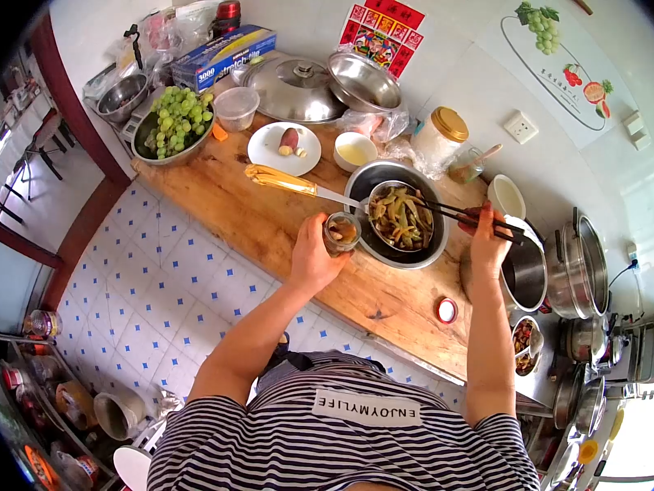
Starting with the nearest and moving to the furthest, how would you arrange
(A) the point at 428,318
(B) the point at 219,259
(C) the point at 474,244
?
(C) the point at 474,244, (A) the point at 428,318, (B) the point at 219,259

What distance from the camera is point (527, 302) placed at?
1.810 ft

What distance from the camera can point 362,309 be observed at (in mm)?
516

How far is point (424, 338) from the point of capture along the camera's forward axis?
0.526 meters

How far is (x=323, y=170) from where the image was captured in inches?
23.46

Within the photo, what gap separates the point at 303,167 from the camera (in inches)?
22.72

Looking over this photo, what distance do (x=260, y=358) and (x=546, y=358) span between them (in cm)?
110.4

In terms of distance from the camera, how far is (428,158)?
660 mm

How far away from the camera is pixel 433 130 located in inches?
24.08

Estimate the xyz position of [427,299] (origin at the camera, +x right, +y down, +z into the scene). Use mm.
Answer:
(241, 128, 557)

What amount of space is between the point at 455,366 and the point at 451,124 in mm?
645

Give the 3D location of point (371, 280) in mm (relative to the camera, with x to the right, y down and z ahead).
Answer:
(97, 76, 539)

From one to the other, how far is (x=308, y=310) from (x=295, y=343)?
19.8 cm

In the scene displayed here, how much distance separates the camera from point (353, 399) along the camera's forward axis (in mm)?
253

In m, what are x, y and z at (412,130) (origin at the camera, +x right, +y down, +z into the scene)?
(0.265, -0.369, 0.705)

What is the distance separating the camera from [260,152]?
0.553 meters

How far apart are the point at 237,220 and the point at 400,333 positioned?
43.3 centimetres

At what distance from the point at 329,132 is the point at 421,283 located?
456 millimetres

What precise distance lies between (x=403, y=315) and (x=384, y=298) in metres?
0.062

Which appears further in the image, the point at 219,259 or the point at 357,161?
the point at 219,259

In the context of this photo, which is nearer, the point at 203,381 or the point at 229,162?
the point at 203,381

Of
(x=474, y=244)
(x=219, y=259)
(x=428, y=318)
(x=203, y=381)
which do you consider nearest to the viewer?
(x=203, y=381)
